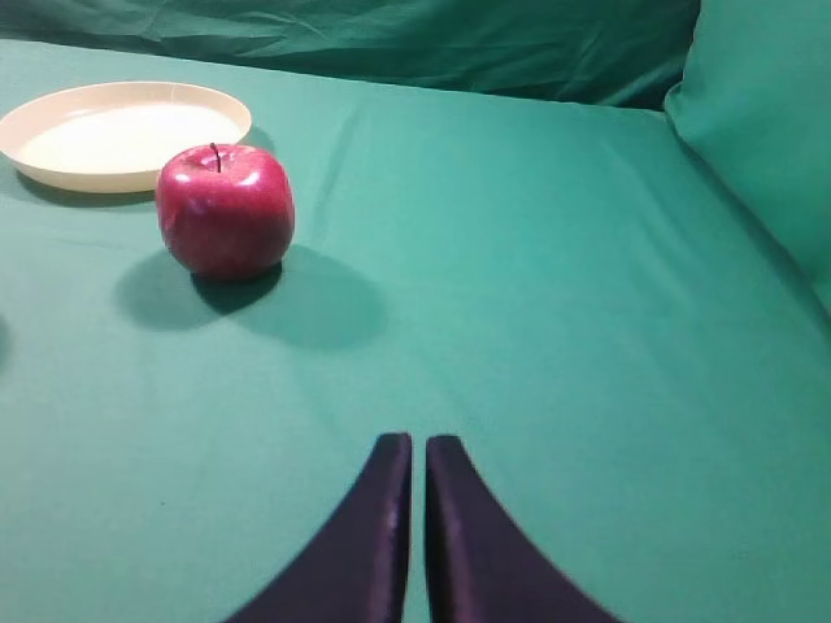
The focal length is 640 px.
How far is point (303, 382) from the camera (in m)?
0.321
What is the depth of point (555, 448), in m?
0.299
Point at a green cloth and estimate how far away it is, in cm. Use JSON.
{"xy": [584, 326], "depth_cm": 37.2}
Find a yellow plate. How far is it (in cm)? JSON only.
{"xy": [125, 134], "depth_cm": 53.1}
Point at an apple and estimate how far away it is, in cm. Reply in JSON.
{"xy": [223, 212], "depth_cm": 34.0}
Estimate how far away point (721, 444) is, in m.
0.307
